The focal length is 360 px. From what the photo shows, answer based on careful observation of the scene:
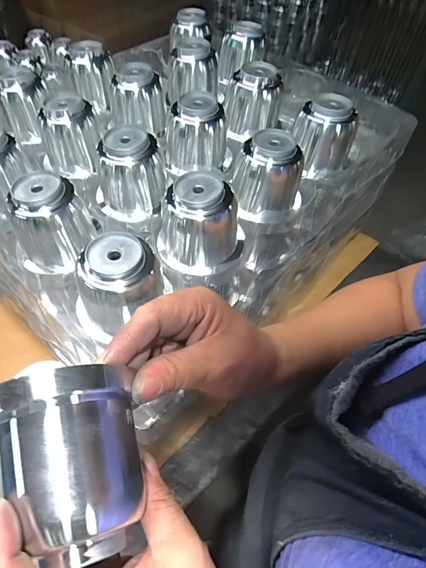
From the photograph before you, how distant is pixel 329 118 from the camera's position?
1.434 ft

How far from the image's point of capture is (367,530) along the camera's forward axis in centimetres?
18.4

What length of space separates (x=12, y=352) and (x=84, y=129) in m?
0.341

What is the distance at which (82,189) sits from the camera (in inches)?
17.96

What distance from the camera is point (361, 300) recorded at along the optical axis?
1.060 feet

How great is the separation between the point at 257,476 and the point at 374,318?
19.1 cm

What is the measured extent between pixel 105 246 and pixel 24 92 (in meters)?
0.326

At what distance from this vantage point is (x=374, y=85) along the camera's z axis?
218.9 cm

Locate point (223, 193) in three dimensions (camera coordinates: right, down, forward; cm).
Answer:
(0.8, -8.0, 33.6)

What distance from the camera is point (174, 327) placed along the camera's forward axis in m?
0.202

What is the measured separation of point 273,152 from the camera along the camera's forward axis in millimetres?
382

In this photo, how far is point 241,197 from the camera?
42.8cm

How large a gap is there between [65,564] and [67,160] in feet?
1.377

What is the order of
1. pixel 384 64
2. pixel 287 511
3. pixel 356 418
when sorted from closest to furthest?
pixel 356 418 < pixel 287 511 < pixel 384 64

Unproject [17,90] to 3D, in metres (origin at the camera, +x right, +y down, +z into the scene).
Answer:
(-0.253, -0.249, 0.469)

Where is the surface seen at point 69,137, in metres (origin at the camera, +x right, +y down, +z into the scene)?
(-0.172, -0.173, 0.431)

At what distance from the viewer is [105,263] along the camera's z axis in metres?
0.280

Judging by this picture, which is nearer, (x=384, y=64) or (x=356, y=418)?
(x=356, y=418)

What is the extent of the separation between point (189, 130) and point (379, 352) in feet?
1.082

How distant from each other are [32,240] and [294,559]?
32.1 cm

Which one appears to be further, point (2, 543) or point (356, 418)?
point (356, 418)

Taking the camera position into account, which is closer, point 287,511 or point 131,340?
point 131,340

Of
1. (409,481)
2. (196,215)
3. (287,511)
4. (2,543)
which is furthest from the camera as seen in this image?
(196,215)
